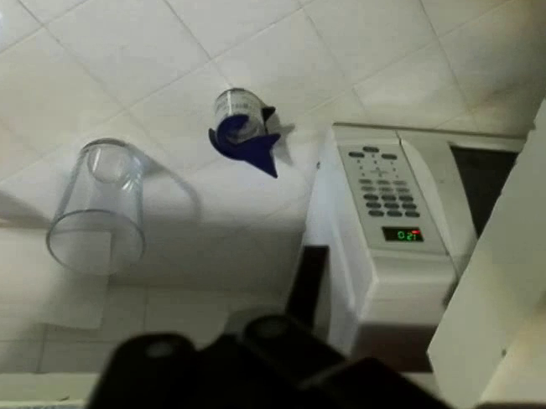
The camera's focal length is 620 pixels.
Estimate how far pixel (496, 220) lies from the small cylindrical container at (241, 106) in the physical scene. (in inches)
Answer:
13.9
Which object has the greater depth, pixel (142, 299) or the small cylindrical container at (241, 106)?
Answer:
pixel (142, 299)
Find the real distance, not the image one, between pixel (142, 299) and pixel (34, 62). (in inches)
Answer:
13.2
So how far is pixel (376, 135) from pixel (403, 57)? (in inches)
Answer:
3.6
